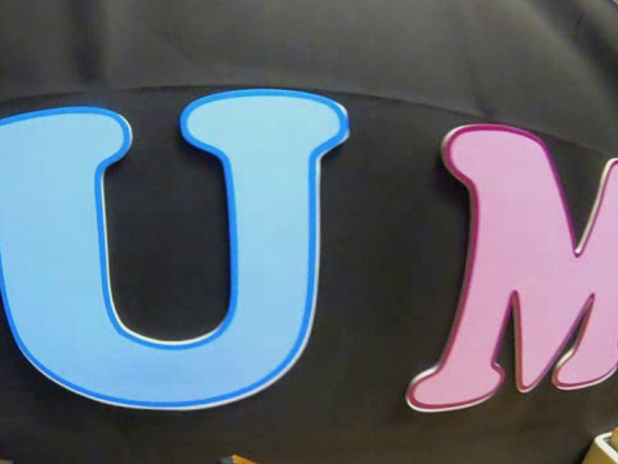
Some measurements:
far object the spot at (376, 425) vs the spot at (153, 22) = spot at (376, 425)
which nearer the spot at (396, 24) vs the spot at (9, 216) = spot at (9, 216)
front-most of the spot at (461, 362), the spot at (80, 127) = spot at (80, 127)
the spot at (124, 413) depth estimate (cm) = 36.2
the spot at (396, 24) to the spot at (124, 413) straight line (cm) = 52.2
